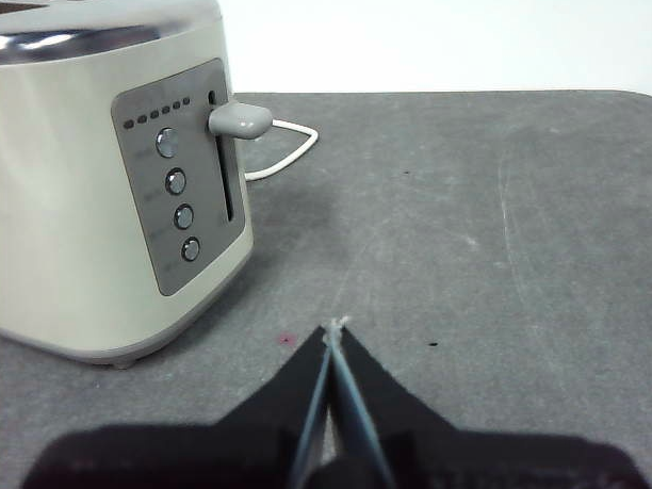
- How far does the camera sit from the spot at pixel x=640, y=371, in inches?
- 10.5 inches
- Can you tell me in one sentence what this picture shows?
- A cream-coloured toaster with a grey control panel stands on a grey surface, with the dark tips of a gripper reaching in from the bottom.
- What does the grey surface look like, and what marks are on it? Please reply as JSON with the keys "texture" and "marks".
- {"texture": "mottled grey", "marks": ["pale scratches", "small dark specks", "a reddish spot"]}
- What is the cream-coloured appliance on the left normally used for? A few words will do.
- Toasting bread
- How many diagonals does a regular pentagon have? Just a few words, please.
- Five diagonals
